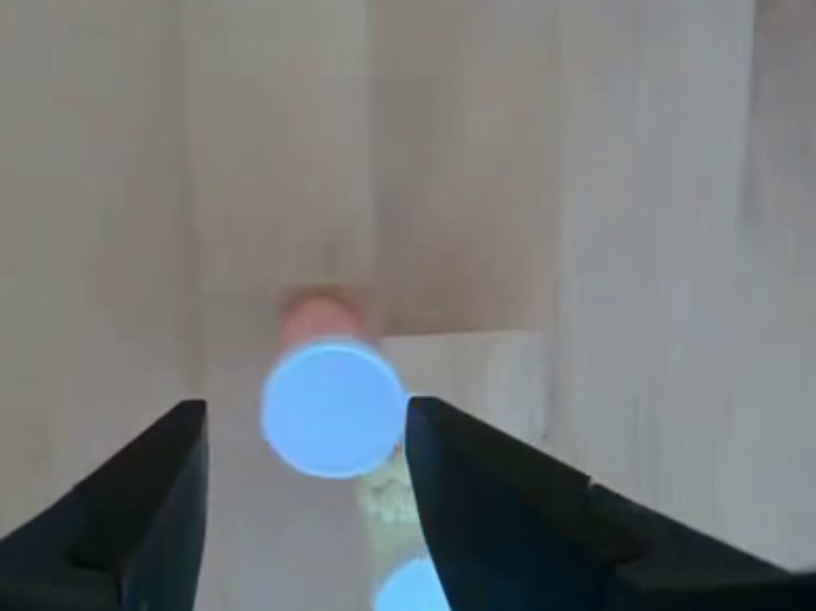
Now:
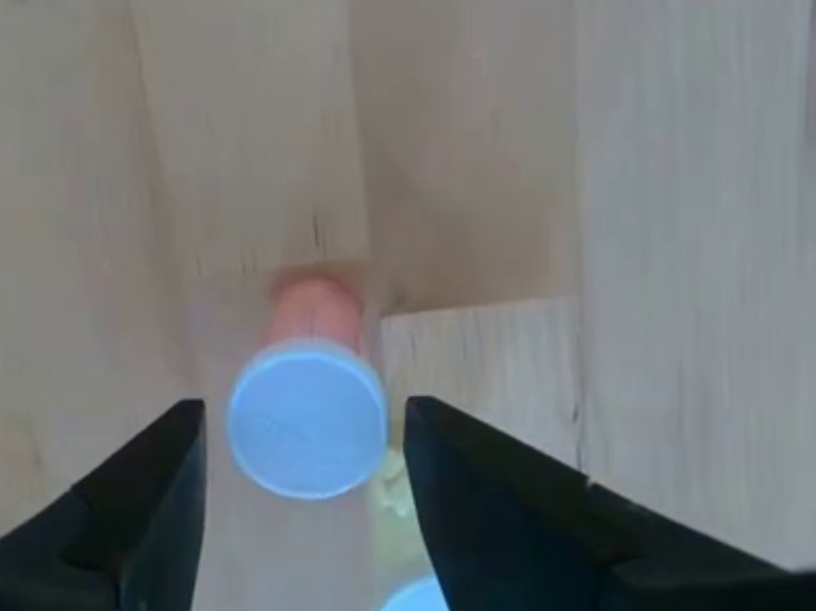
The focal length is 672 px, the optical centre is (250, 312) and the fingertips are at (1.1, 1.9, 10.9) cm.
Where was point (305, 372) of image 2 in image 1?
[335, 362]
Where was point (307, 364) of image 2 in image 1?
[337, 356]
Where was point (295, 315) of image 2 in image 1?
[307, 326]
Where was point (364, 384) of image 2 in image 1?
[386, 377]
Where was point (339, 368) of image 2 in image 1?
[365, 360]
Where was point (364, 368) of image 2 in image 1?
[386, 363]
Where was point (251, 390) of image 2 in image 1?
[284, 378]
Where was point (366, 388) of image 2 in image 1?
[388, 380]
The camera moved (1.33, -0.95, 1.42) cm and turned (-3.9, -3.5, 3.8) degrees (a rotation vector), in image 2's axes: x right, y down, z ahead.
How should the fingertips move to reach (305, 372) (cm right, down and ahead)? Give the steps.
Match in image 1: (335, 362)
Lens distortion: small
With the camera's turn undone = (335, 362) rotated by (3.9, 3.5, -3.8) degrees = (378, 309)
Shift in x = 378 - 305 = 73 px
Pixels from centre = 378 - 250 = 128 px
Depth = (focal length · move right - pixels from centre · move ahead) / shift = (672 · 1.33 - 128 · 1.42) / 73 = (893.76 - 181.76) / 73 = 712 / 73 = 9.8 cm
Right of the camera = (x - centre x) · depth / focal length = (305 - 250) · 9.8 / 672 = 0.8 cm
Down from the camera = (y - centre y) · depth / focal length = (372 - 312) · 9.8 / 672 = 0.9 cm
From the fingertips = (right, down, depth) - fingertips = (0.8, 0.9, 9.8) - (1.1, 1.9, 10.9) = (-0.3, -1.0, -1.1) cm
Between the fingers? maybe
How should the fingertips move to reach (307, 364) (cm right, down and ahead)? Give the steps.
Match in image 1: (337, 356)
Lens distortion: small
With the camera's turn undone = (337, 356) rotated by (3.9, 3.5, -3.8) degrees = (380, 303)
Shift in x = 380 - 307 = 73 px
Pixels from centre = 380 - 250 = 130 px
Depth = (focal length · move right - pixels from centre · move ahead) / shift = (672 · 1.33 - 130 · 1.42) / 73 = (893.76 - 184.6) / 73 = 709.16 / 73 = 9.7 cm
Right of the camera = (x - centre x) · depth / focal length = (307 - 250) · 9.7 / 672 = 0.8 cm
Down from the camera = (y - centre y) · depth / focal length = (364 - 312) · 9.7 / 672 = 0.8 cm
From the fingertips = (right, down, depth) - fingertips = (0.8, 0.8, 9.7) - (1.1, 1.9, 10.9) = (-0.3, -1.1, -1.2) cm
Between the fingers? maybe
